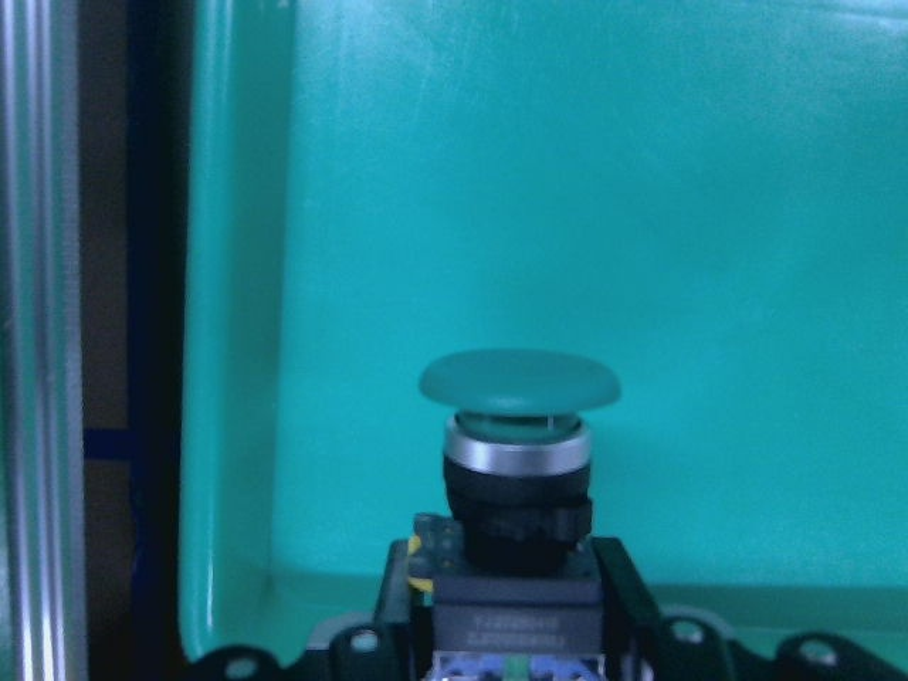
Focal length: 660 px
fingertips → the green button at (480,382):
5 centimetres
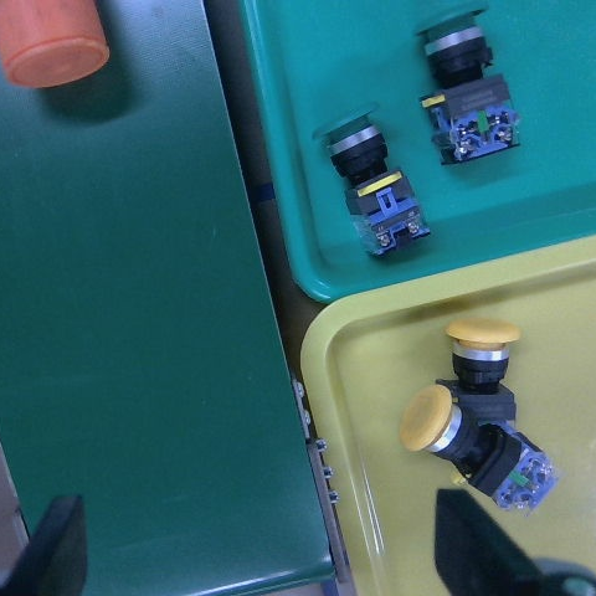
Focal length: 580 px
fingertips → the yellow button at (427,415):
17 centimetres
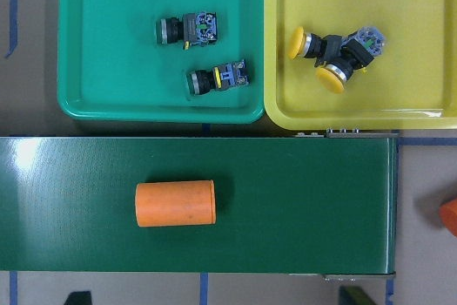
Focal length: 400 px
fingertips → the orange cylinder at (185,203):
26 centimetres
